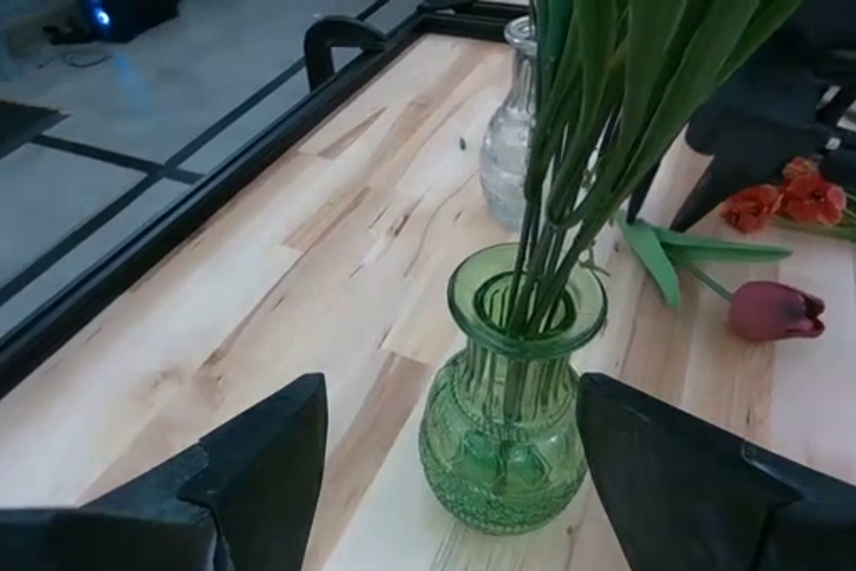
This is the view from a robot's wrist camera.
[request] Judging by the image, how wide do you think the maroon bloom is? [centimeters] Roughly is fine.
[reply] 3 centimeters.
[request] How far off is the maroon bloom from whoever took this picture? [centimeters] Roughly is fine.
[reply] 30 centimeters.
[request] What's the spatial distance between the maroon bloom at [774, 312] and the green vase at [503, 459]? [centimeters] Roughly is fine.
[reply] 20 centimeters.
